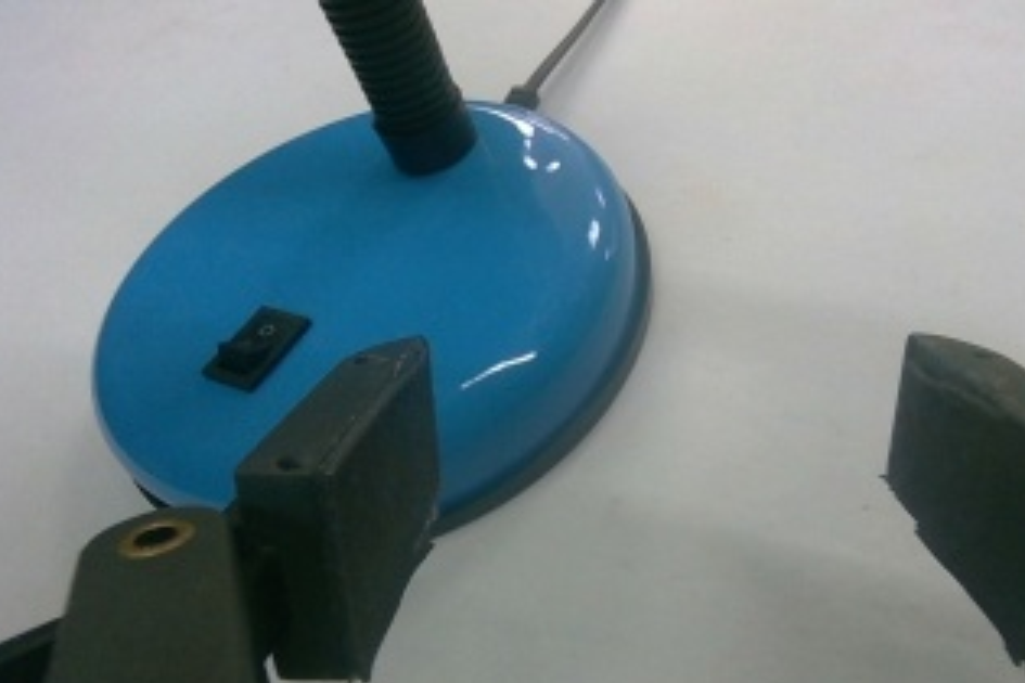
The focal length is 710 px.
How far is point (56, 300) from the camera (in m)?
0.223
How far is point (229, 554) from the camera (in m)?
0.064
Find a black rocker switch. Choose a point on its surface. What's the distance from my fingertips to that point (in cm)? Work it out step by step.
Where the fingertips would meet: at (669, 431), depth: about 11.2 cm
Black rocker switch: at (248, 356), depth: about 15.2 cm
Ahead = object depth - fingertip depth = 15.2 - 11.2 = 4.0 cm
Right of the fingertips: about -8.7 cm
Down from the fingertips: about -1.4 cm
Distance = sqrt(ahead^2 + right^2 + down^2) = sqrt(4.0^2 + (-8.7)^2 + (-1.4)^2) = 9.7 cm
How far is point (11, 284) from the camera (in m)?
0.232
